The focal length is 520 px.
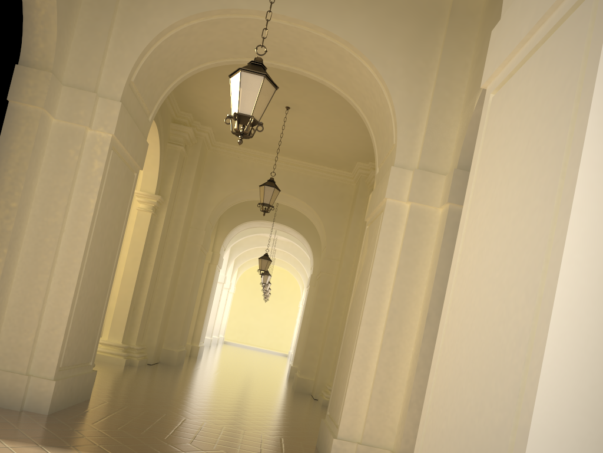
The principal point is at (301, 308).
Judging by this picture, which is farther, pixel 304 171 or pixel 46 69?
pixel 304 171

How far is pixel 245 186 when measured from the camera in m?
15.2

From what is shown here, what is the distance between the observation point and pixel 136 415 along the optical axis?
7340 mm

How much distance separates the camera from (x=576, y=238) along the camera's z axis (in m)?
2.16

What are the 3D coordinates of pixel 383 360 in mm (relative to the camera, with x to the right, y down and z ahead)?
(1031, 654, 6520)

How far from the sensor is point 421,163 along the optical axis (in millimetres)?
6655

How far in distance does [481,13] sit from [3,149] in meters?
6.24

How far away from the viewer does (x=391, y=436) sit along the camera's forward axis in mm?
6489

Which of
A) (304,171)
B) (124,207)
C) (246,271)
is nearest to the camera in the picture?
(124,207)

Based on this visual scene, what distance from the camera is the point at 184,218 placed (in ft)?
46.0

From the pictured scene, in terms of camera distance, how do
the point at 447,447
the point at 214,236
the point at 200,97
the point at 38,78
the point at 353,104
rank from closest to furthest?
1. the point at 447,447
2. the point at 38,78
3. the point at 353,104
4. the point at 200,97
5. the point at 214,236

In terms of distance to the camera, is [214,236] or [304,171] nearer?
[304,171]

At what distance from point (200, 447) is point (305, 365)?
28.9 ft

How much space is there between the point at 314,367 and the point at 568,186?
42.8ft

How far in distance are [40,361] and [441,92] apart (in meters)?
6.12

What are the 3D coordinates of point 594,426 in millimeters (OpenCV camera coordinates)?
(1208, 485, 2127)

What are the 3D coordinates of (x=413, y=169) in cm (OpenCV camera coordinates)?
(146, -182, 675)

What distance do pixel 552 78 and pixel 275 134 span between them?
11560mm

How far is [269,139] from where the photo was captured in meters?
13.9

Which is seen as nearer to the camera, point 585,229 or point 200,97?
point 585,229

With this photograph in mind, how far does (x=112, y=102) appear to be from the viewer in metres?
6.51

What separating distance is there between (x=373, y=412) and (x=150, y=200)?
877cm

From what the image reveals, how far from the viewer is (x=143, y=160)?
311 inches
